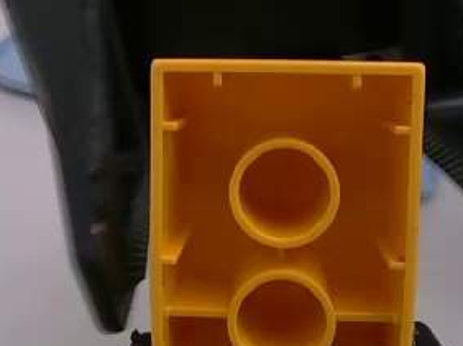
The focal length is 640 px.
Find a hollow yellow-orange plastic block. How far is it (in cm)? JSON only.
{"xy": [288, 159], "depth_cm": 8.3}
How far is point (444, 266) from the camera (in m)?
0.449
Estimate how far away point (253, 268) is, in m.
0.083
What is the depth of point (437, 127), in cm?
12.1
